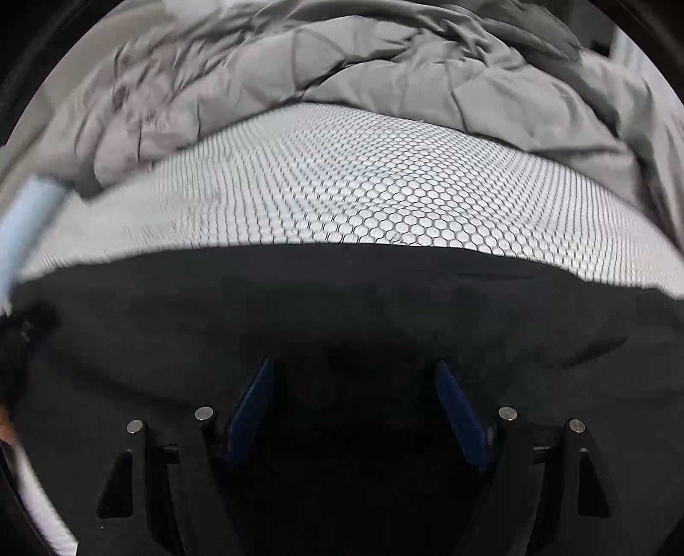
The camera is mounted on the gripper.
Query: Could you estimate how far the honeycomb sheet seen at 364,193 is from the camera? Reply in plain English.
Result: The camera is separated from the honeycomb sheet seen at 364,193 by 199 millimetres.
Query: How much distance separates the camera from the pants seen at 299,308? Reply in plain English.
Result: The depth of the pants seen at 299,308 is 131 millimetres.
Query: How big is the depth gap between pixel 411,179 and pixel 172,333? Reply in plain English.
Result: The difference in camera distance, pixel 411,179 minus pixel 172,333, is 79 millimetres.
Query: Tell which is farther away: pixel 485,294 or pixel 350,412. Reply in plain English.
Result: Ranking pixel 485,294 and pixel 350,412 by depth, the farther comes out as pixel 485,294.
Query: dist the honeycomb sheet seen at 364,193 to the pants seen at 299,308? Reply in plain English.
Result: A straight line from the honeycomb sheet seen at 364,193 to the pants seen at 299,308 would be 117 millimetres long.
